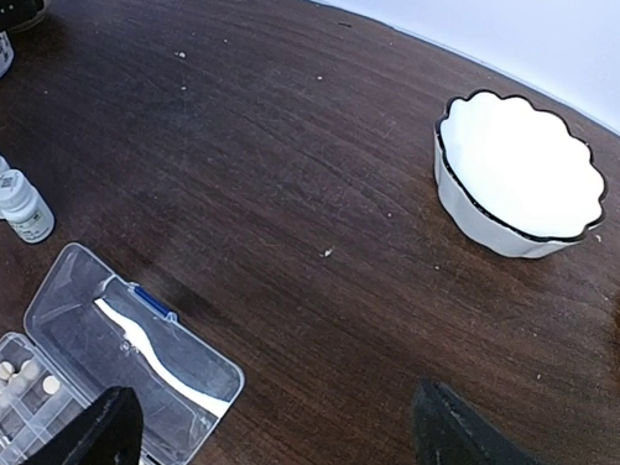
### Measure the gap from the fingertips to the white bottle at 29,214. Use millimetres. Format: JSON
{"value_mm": 222}

